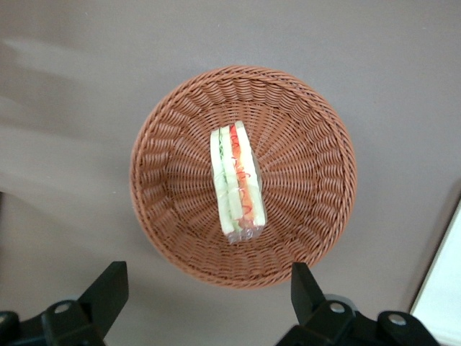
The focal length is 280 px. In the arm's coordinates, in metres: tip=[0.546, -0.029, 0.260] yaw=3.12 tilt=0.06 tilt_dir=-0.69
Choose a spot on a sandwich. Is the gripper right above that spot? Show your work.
Sandwich: pixel (238, 184)
Spot straight below the gripper: (226, 208)
Gap right in the image ~ 0.014 m
Gap up in the image ~ 0.023 m
Image right, in the arm's axes = (cos(yaw), sin(yaw)) = (cos(3.12), sin(3.12)) = (-1.000, 0.022)
Image up, in the arm's axes = (-sin(yaw), cos(yaw)) = (-0.022, -1.000)
Move = gap right * image right + gap up * image up = 0.014 * (-1.000, 0.022) + 0.023 * (-0.022, -1.000) = (-0.015, -0.023) m
New position = tip + move = (0.546, -0.029) + (-0.015, -0.023) = (0.531, -0.052) m
Length of the move = sqrt((-0.015)**2 + (-0.023)**2) = 0.027 m
Lined up (within 0.02 m)? 0.027 >= 0.02, so no
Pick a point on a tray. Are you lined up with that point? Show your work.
Tray: pixel (442, 289)
Spot straight below the gripper: (226, 208)
Gap right in the image ~ 0.325 m
Gap up in the image ~ -0.161 m
Image right, in the arm's axes = (cos(yaw), sin(yaw)) = (cos(3.12), sin(3.12)) = (-1.000, 0.022)
Image up, in the arm's axes = (-sin(yaw), cos(yaw)) = (-0.022, -1.000)
Move = gap right * image right + gap up * image up = 0.325 * (-1.000, 0.022) + (-0.161) * (-0.022, -1.000) = (-0.321, 0.168) m
New position = tip + move = (0.546, -0.029) + (-0.321, 0.168) = (0.225, 0.139) m
Length of the move = sqrt((-0.321)**2 + 0.168**2) = 0.362 m
Lined up (within 0.02 m)? 0.362 >= 0.02, so no
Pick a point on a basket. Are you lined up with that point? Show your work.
Basket: pixel (303, 237)
Spot straight below the gripper: (226, 208)
Gap right in the image ~ 0.103 m
Gap up in the image ~ -0.066 m
Image right, in the arm's axes = (cos(yaw), sin(yaw)) = (cos(3.12), sin(3.12)) = (-1.000, 0.022)
Image up, in the arm's axes = (-sin(yaw), cos(yaw)) = (-0.022, -1.000)
Move = gap right * image right + gap up * image up = 0.103 * (-1.000, 0.022) + (-0.066) * (-0.022, -1.000) = (-0.102, 0.068) m
New position = tip + move = (0.546, -0.029) + (-0.102, 0.068) = (0.444, 0.039) m
Length of the move = sqrt((-0.102)**2 + 0.068**2) = 0.123 m
Lined up (within 0.02 m)? 0.123 >= 0.02, so no
